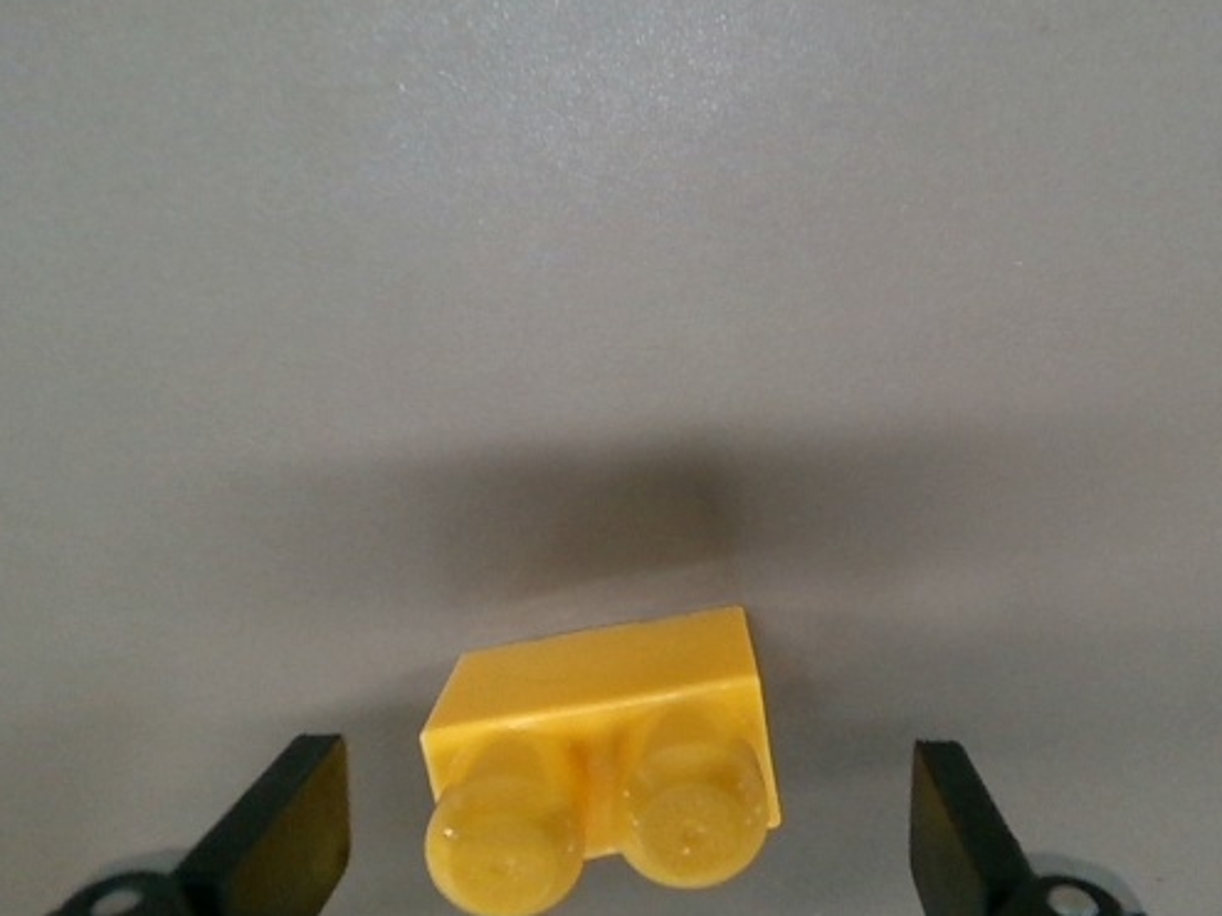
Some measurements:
Side to side, the width of the glossy yellow block at (613, 739) is about 59 mm.
As far as I can tell, the glossy yellow block at (613, 739) is 171 mm from the camera.
